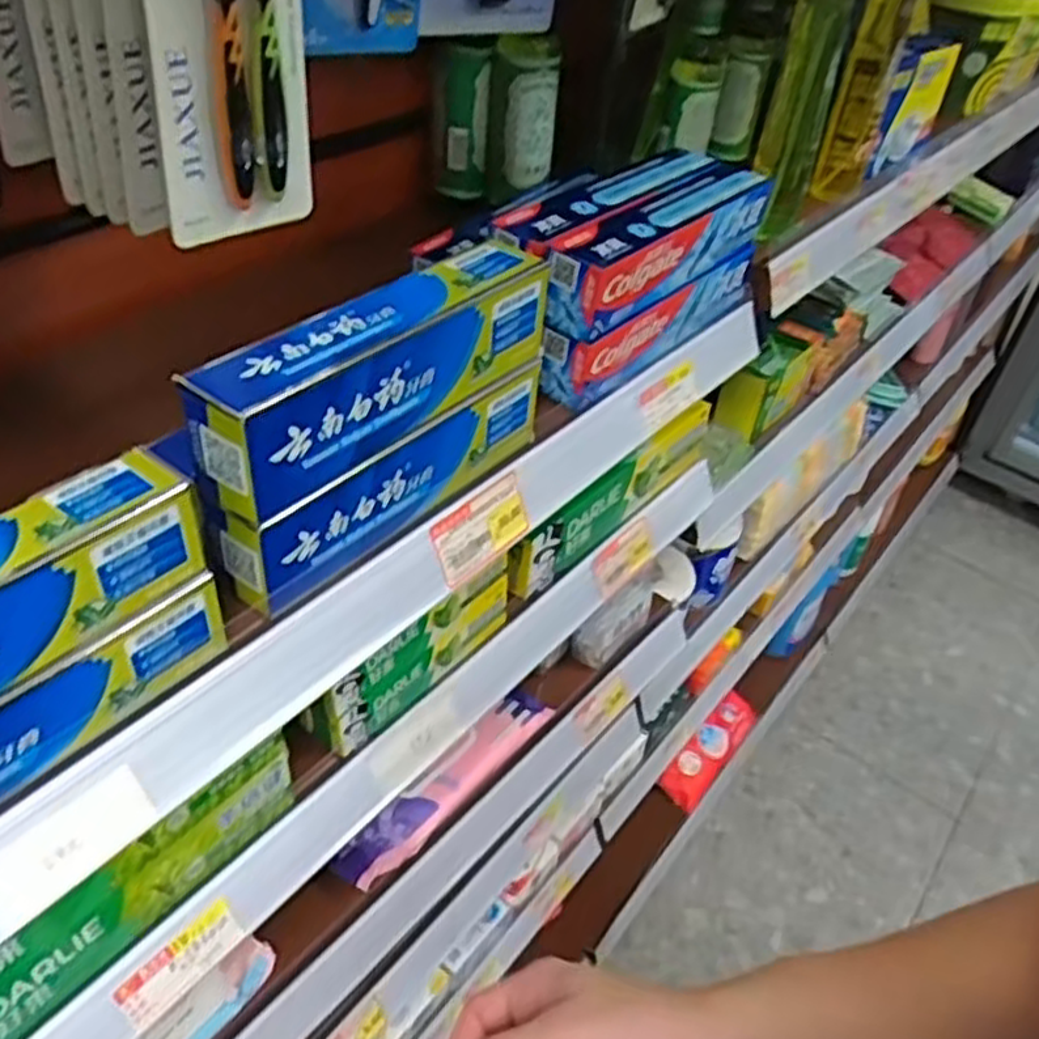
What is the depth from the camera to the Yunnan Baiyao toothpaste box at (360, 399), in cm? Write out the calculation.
Opposite edges: (194, 458), (547, 294)
True size across the view ≈ 17.6 cm
Size in the image = √((547 − 194)² + (458 − 294)²) = 389 px
Focal length ≈ 910 px
Depth = focal length × true size ÷ size in the image = 910 × 17.6 ÷ 389 = 41.2 cm
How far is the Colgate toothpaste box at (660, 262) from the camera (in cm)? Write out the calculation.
Opposite edges: (548, 312), (771, 180)
True size across the view ≈ 16.2 cm
Size in the image = √((771 − 548)² + (312 − 180)²) = 259 px
Depth = focal length × true size ÷ size in the image = 910 × 16.2 ÷ 259 = 56.9 cm
